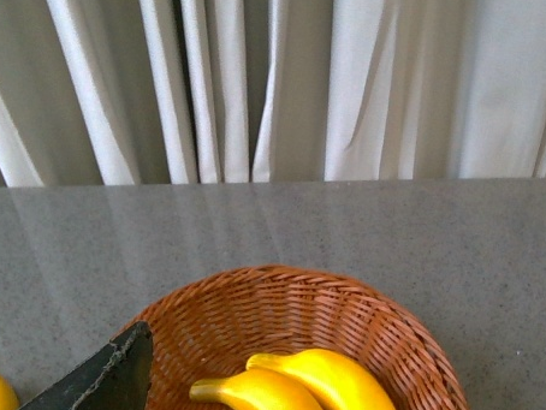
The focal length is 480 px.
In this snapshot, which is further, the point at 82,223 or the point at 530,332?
the point at 82,223

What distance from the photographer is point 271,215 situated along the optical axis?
0.594 metres

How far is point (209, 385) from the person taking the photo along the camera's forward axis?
334 mm

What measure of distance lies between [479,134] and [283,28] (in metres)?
0.284

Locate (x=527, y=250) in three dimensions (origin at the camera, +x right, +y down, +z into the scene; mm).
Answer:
(276, 49, 497)

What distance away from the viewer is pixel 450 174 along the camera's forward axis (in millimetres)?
663

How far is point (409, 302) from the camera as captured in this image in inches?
17.43

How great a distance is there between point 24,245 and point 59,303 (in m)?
0.127

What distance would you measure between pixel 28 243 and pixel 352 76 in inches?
16.63

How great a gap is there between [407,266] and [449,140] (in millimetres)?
238

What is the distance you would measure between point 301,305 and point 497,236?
0.274m

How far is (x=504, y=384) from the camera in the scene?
0.354 metres

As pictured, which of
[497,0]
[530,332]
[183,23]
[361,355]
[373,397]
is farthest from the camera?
[183,23]

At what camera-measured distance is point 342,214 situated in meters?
0.585

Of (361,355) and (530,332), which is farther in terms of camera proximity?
(530,332)

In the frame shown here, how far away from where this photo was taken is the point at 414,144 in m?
0.626

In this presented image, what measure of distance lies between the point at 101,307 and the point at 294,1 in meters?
0.390

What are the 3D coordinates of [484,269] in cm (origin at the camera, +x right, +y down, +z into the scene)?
(21.7, 6.7, 47.4)

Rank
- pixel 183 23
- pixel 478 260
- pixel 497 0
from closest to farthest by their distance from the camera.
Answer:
pixel 478 260 → pixel 497 0 → pixel 183 23

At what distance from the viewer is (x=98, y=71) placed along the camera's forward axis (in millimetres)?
608

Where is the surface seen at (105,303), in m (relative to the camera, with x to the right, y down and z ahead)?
(-0.162, 0.096, 0.474)

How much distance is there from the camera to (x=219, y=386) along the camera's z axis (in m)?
0.328

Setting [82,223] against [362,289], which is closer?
[362,289]
